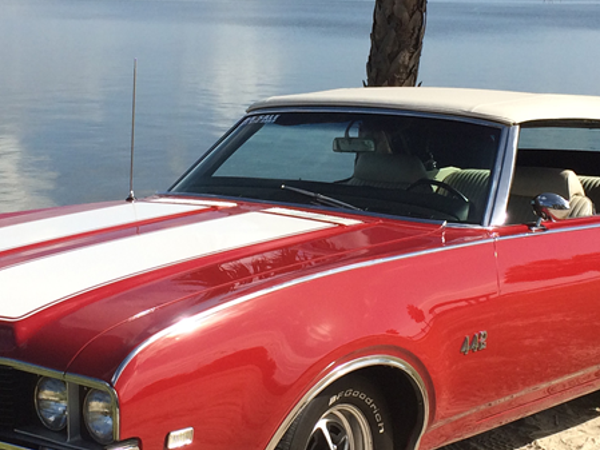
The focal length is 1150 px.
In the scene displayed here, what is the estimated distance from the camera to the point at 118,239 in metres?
4.27

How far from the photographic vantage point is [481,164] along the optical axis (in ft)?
15.4

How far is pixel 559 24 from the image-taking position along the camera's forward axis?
75193 mm

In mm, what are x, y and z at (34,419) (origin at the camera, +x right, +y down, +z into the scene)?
(-790, 580, 3405)

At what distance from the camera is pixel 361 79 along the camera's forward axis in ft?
82.3

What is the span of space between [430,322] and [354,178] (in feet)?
3.50

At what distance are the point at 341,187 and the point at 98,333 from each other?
5.95 ft

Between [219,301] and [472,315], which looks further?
[472,315]

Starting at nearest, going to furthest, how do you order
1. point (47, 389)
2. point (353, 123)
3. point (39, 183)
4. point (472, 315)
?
point (47, 389) < point (472, 315) < point (353, 123) < point (39, 183)

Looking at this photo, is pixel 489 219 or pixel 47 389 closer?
pixel 47 389

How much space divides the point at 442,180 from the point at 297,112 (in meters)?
0.90

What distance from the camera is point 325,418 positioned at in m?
3.86

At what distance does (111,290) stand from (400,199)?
152cm

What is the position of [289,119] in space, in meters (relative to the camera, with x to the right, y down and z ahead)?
(-0.05, -0.48, 5.26)

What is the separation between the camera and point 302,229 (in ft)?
14.4

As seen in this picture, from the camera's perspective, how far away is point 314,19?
7602 centimetres

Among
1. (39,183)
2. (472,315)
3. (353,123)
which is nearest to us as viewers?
(472,315)

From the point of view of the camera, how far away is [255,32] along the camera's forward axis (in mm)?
50333

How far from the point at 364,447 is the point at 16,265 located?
1359 mm

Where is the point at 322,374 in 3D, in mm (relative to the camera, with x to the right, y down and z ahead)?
(71, 470, 3599)

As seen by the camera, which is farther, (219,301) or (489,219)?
(489,219)

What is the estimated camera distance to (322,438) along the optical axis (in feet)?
12.7

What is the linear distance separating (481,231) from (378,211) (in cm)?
46
